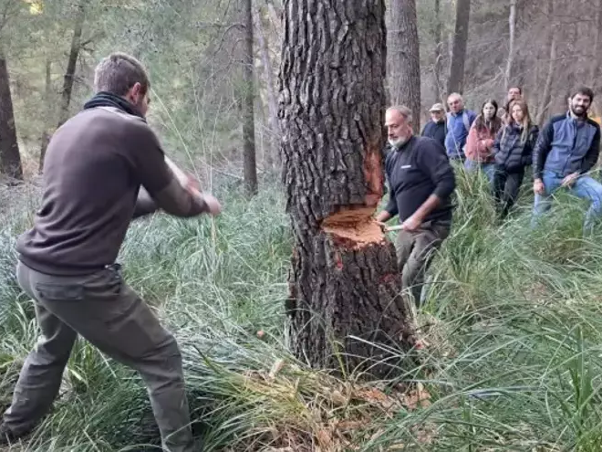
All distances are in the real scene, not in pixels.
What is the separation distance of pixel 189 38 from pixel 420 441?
8648mm

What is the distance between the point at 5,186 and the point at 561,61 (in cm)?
1298

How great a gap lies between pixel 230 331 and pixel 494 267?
1.97 m

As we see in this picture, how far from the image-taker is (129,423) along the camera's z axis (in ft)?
9.34

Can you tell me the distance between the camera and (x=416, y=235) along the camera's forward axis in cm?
446

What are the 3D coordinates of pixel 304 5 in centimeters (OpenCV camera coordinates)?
(2, -109, 293)

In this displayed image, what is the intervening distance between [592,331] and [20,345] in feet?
10.3

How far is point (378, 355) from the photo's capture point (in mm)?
3079

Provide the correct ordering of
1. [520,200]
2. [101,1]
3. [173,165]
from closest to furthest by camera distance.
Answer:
[173,165] → [520,200] → [101,1]

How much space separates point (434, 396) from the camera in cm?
238

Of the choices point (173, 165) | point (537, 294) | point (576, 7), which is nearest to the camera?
point (173, 165)

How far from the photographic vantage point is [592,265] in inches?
168

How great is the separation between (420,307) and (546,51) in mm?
13525

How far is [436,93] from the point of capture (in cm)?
1599

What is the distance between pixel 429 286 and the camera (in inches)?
159

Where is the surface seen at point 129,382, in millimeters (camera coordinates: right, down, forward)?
(-844, 770, 2930)

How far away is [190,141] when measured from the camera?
6548 millimetres

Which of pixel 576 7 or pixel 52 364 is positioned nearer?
pixel 52 364

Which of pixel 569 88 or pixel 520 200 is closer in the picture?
pixel 520 200

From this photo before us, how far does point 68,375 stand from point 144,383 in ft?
2.05

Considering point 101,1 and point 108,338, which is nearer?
point 108,338

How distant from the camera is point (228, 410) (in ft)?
8.93

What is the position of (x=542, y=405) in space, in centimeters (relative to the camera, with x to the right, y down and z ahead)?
(79, 58, 190)
